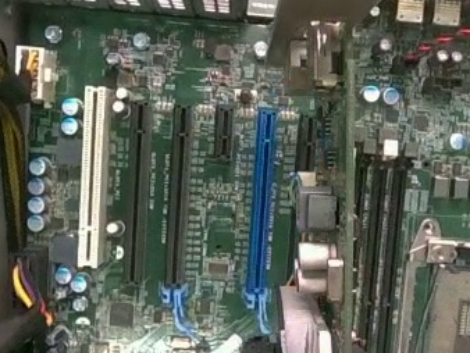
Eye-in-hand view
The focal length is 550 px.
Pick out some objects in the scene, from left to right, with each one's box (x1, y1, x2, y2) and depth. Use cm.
- blue capacitor: [26, 196, 47, 214], 26.0 cm
- blue capacitor: [26, 214, 49, 233], 26.1 cm
- blue capacitor: [26, 176, 50, 196], 26.0 cm
- blue capacitor: [28, 156, 51, 176], 25.9 cm
- blue capacitor: [54, 265, 74, 286], 26.5 cm
- blue capacitor: [60, 117, 81, 136], 25.9 cm
- blue capacitor: [61, 97, 83, 117], 25.8 cm
- blue capacitor: [70, 272, 90, 293], 26.6 cm
- white PCI slot: [76, 86, 111, 268], 25.5 cm
- black RAM slot: [124, 101, 152, 285], 26.0 cm
- black RAM slot: [165, 106, 193, 286], 26.1 cm
- black RAM slot: [213, 106, 234, 161], 26.3 cm
- blue expansion slot: [243, 108, 278, 334], 27.2 cm
- black RAM slot: [295, 115, 316, 171], 27.2 cm
- blue capacitor: [382, 88, 400, 106], 26.9 cm
- blue capacitor: [449, 132, 466, 151], 27.2 cm

